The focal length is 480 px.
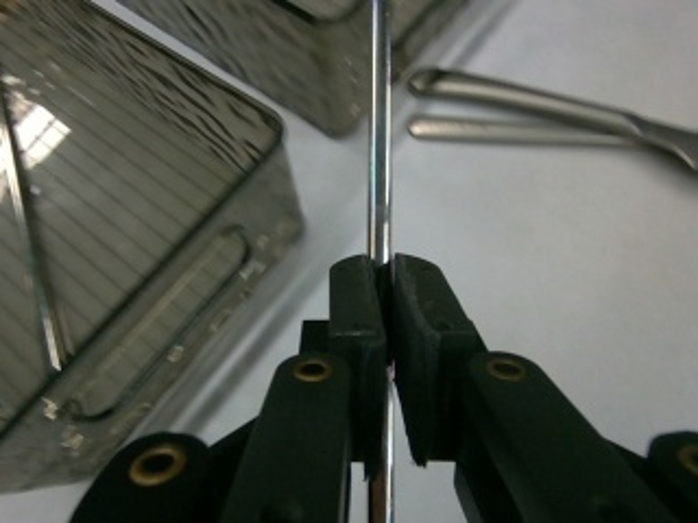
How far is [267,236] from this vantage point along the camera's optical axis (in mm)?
192

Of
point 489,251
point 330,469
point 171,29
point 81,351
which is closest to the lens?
point 330,469

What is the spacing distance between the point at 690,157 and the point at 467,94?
105mm

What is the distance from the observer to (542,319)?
209 millimetres

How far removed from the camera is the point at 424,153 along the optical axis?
0.239 m

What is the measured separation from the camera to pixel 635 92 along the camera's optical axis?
0.245 meters

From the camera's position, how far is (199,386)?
205mm

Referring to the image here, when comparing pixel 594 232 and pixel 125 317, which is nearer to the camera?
pixel 125 317

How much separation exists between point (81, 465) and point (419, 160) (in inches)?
7.74

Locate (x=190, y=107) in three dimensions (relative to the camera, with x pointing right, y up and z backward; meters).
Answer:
(-0.068, 0.066, -0.203)

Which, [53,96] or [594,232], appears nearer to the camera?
[594,232]

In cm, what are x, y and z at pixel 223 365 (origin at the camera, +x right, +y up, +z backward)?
(-5.5, -4.6, -20.8)

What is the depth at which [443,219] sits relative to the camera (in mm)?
227

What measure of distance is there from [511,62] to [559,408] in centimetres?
23.9

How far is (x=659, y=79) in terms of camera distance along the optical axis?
247 millimetres

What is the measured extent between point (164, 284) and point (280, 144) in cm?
5.9

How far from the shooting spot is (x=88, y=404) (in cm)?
15.5

